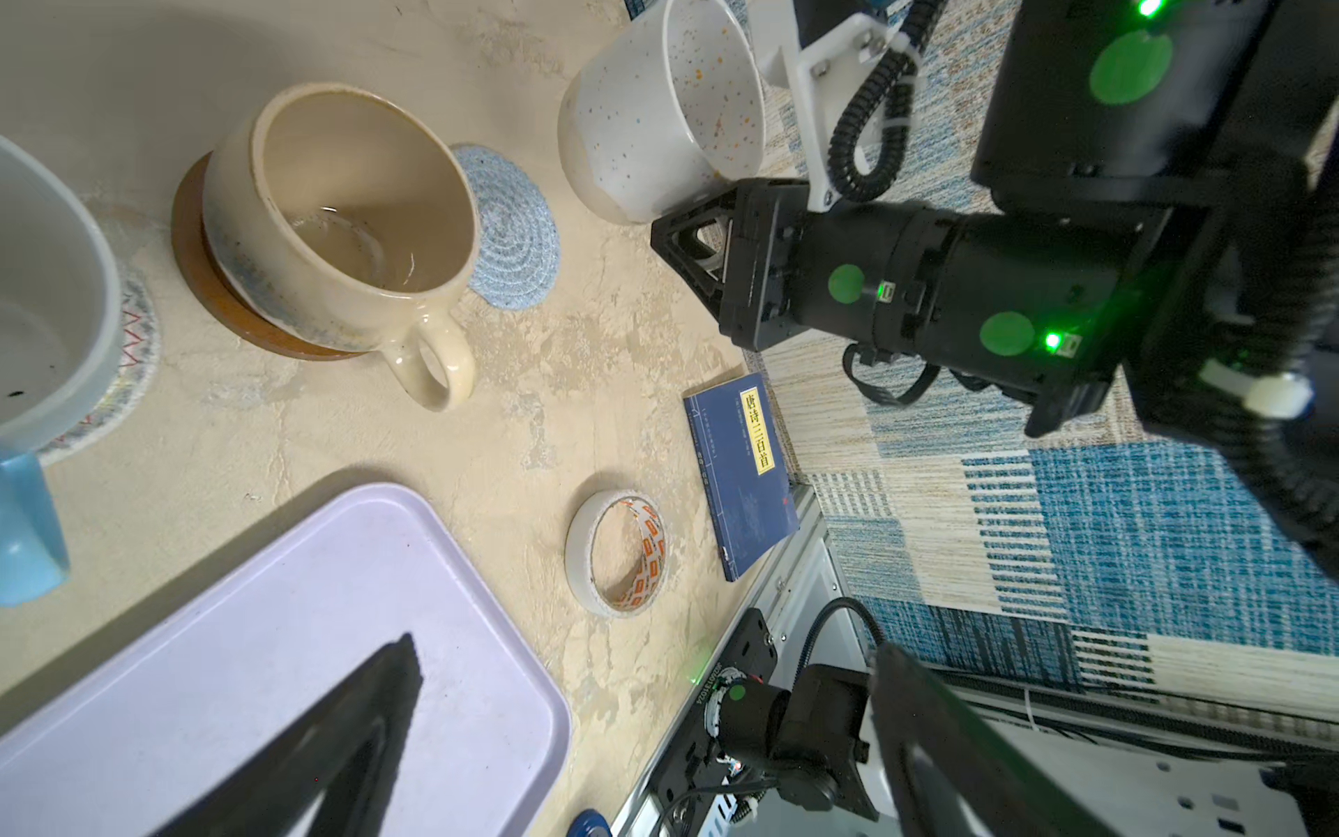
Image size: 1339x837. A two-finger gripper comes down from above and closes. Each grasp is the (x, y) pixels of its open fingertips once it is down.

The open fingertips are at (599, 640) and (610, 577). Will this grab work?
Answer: Yes

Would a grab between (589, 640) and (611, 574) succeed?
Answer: Yes

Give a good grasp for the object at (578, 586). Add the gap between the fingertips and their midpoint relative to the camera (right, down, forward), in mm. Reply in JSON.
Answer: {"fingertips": [[607, 631], [611, 585]], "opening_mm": 31, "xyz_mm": [-26, 148, 363]}

